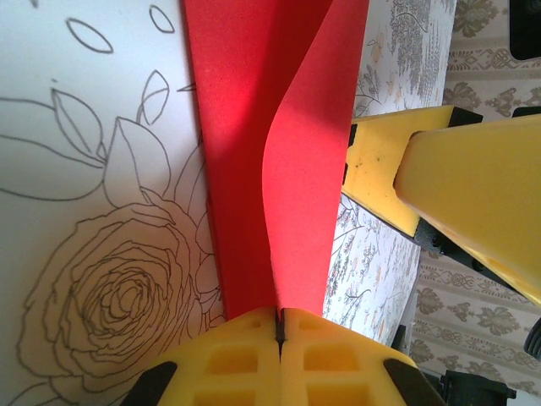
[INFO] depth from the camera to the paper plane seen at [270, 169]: 4 in.
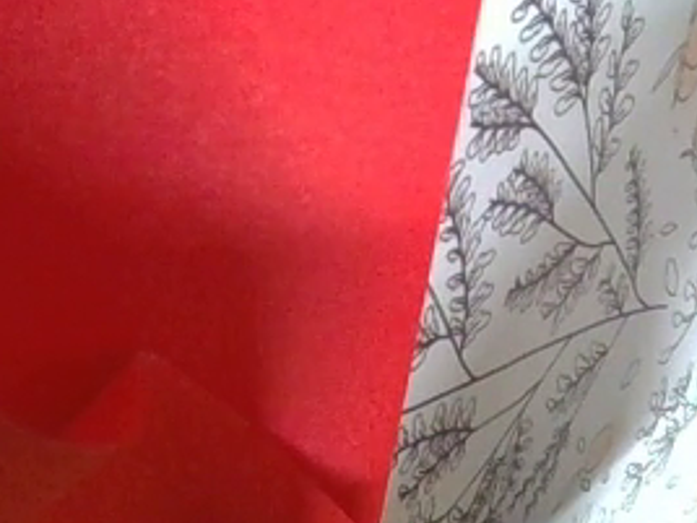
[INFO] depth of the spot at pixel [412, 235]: 4 in.
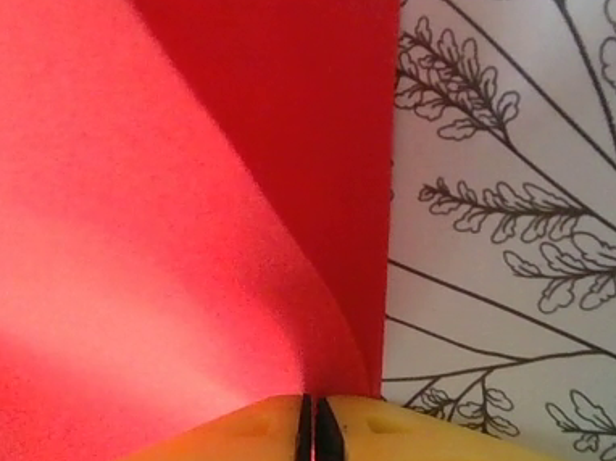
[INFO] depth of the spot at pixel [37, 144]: 4 in.
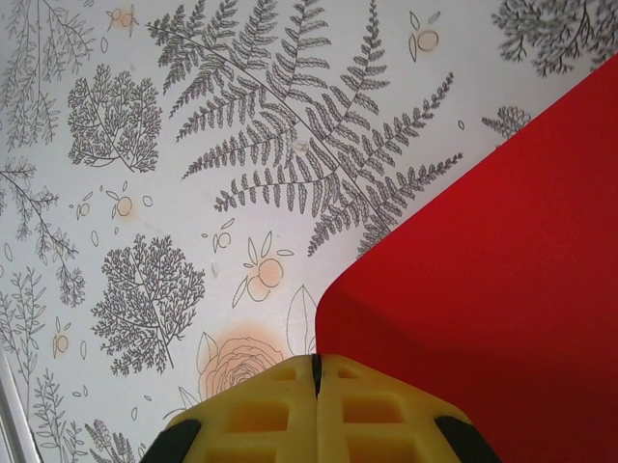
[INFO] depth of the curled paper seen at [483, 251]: 4 in.
